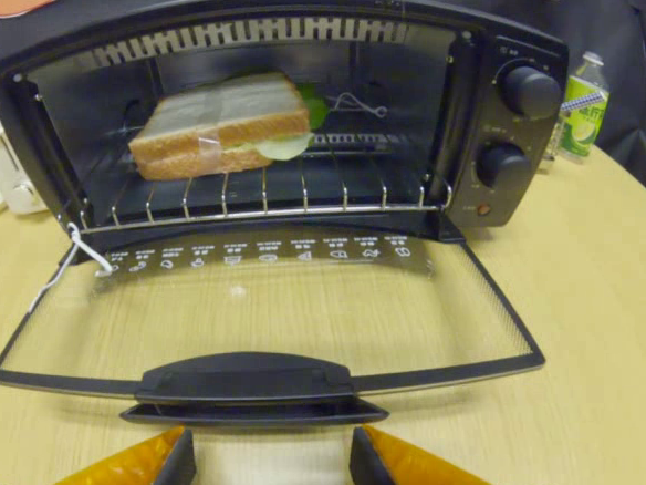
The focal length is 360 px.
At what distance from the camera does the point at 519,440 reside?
6.19 inches

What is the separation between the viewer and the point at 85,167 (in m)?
0.215

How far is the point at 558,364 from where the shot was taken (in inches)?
7.98

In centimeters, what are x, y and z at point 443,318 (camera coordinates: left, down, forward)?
(-8.3, 5.6, 22.9)

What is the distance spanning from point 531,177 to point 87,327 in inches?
13.18

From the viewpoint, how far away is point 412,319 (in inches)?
8.93

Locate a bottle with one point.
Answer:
(582, 106)

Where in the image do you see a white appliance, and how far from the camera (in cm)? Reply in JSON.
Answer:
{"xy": [0, 154], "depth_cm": 23.7}

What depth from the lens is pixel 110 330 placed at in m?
0.196

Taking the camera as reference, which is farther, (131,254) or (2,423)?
(131,254)

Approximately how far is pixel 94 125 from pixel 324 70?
0.653 ft

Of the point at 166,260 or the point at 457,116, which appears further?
the point at 166,260

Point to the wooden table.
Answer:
(622, 353)

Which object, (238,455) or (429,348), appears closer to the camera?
(238,455)

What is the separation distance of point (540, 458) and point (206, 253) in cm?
28.8

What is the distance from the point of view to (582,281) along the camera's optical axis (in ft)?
0.886

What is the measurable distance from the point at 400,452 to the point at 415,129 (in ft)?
0.750

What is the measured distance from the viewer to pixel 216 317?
21.5 cm

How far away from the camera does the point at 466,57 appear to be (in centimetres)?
16.3

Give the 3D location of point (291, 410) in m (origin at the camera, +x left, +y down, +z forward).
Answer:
(0.012, 0.085, 0.141)
